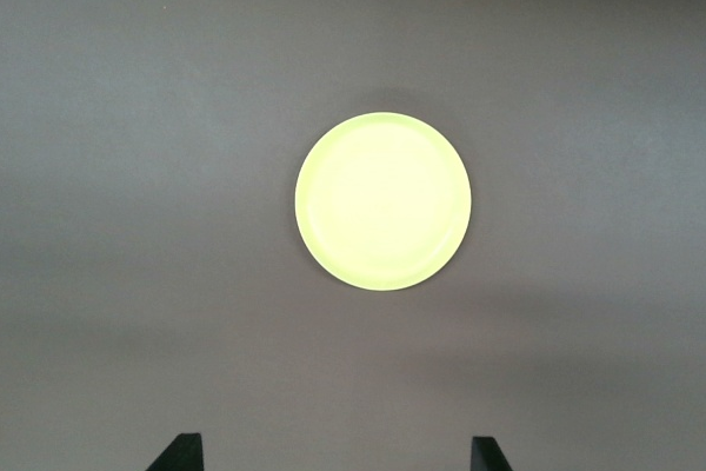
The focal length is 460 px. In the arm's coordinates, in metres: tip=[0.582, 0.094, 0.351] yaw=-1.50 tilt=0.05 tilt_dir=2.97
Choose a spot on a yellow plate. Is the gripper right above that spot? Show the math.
Yellow plate: pixel (384, 192)
Spot straight below the gripper: (363, 284)
Error right in the image ≈ 0.024 m
Error up in the image ≈ 0.100 m
Image right, in the arm's axes = (cos(yaw), sin(yaw)) = (cos(-1.50), sin(-1.50)) = (0.071, -0.997)
Image up, in the arm's axes = (-sin(yaw), cos(yaw)) = (0.997, 0.071)
Move = error right × image right + error up × image up = 0.024 × (0.071, -0.997) + 0.100 × (0.997, 0.071) = (0.101, -0.017) m
Target = tip + move = (0.582, 0.094) + (0.101, -0.017) = (0.683, 0.077) m
Length of the move = √(0.101² + (-0.017)²) = 0.102 m
Lined up (within 0.02 m)? 0.102 ≥ 0.02, so no
